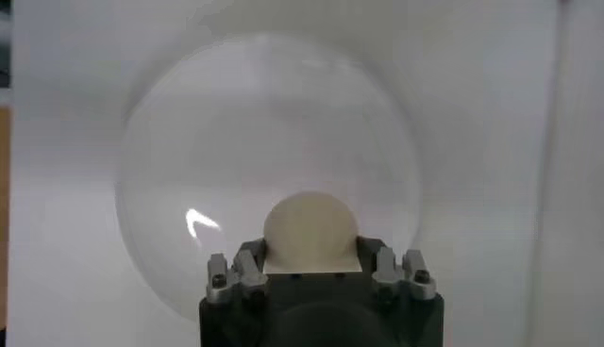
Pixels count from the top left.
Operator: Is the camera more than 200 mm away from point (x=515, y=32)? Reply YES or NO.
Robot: YES
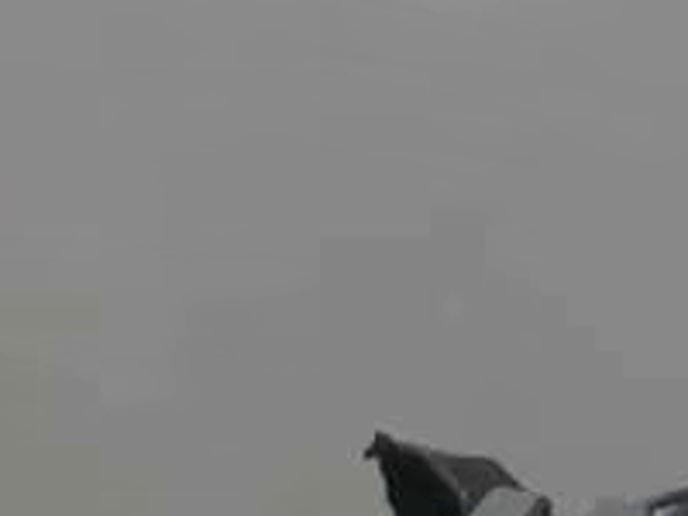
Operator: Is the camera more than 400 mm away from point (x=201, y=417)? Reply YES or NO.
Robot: YES
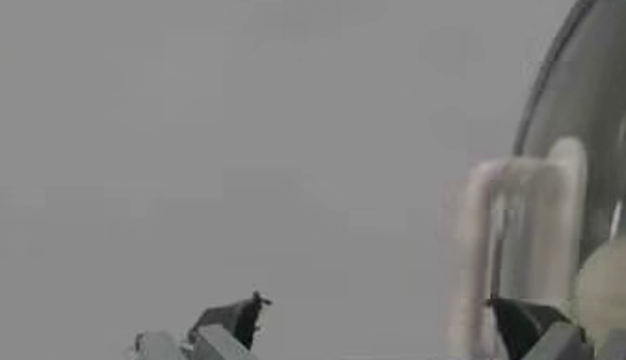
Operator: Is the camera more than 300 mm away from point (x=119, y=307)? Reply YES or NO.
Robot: YES
